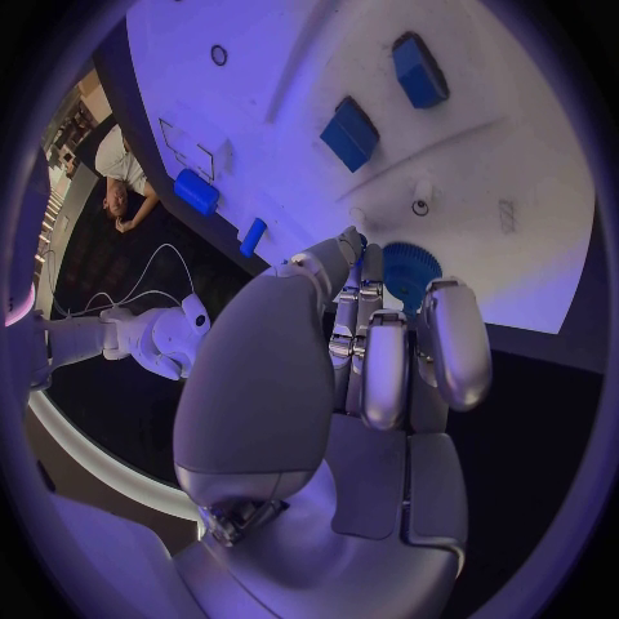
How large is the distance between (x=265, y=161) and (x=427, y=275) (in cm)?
15.3

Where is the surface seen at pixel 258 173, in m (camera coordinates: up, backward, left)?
(0.103, -0.142, 0.050)

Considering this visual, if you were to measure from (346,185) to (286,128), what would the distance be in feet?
0.164

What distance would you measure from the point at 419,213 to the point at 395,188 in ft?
0.069

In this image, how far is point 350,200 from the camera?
0.119m

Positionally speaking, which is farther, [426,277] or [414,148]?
[426,277]

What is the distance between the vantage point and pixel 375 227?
0.128m

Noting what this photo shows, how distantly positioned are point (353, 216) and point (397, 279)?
5.5 centimetres

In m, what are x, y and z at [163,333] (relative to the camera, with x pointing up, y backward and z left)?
(-0.033, -0.249, 0.268)

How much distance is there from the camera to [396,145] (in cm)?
6.3

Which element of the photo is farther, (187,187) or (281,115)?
(187,187)

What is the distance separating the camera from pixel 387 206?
0.105m

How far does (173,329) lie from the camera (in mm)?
256

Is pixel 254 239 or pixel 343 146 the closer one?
pixel 343 146

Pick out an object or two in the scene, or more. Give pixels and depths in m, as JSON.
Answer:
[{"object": "blue toothed disc", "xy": [413, 270], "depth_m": 0.125}]

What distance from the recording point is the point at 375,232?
0.436ft

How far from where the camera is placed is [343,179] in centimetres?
10.2

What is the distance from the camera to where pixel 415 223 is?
0.103 meters
